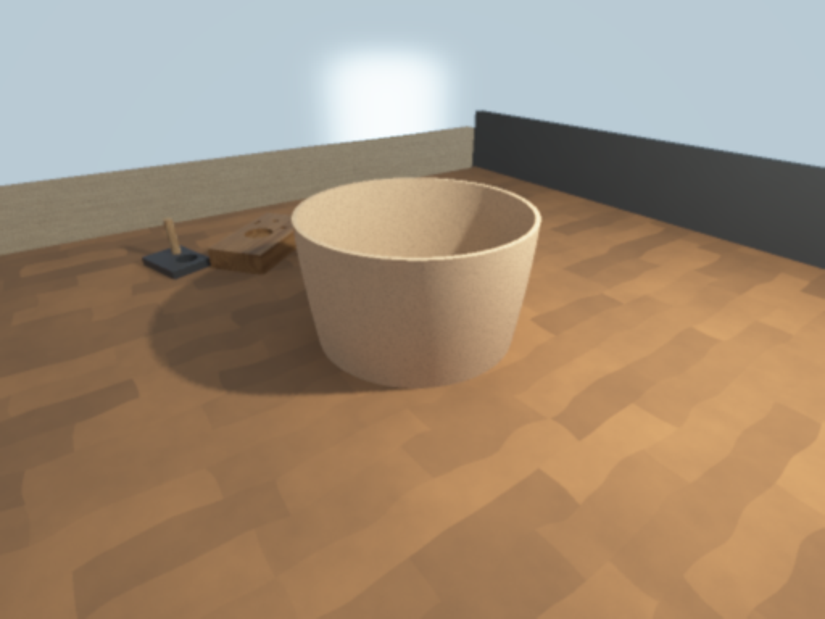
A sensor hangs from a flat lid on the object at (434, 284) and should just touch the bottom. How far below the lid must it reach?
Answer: Approximately 12.0 cm.
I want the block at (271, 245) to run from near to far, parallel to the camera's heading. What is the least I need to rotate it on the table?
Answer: Approximately 16 degrees.
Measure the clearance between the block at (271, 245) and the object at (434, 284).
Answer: Approximately 12.3 cm.
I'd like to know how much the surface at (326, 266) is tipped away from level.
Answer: Approximately 87 degrees.
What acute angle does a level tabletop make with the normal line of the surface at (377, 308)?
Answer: Approximately 5 degrees.
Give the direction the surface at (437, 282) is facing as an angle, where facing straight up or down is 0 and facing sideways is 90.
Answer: Approximately 87 degrees.
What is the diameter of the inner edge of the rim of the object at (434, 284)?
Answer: Approximately 21.1 cm.
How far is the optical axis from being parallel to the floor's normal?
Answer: Approximately 60 degrees.
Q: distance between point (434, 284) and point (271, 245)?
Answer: Approximately 33.2 cm.
